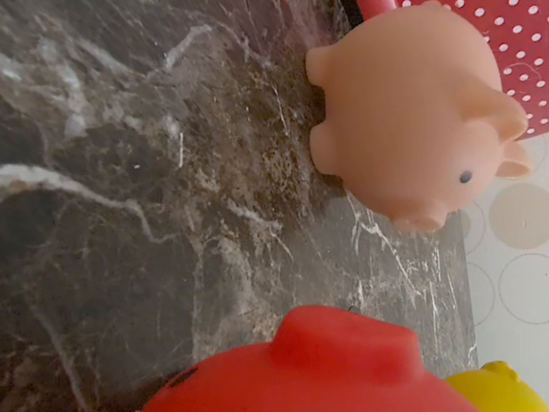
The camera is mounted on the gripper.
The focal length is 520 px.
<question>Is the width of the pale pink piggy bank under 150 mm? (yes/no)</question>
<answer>yes</answer>
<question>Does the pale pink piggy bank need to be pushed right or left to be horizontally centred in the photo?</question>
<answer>left</answer>
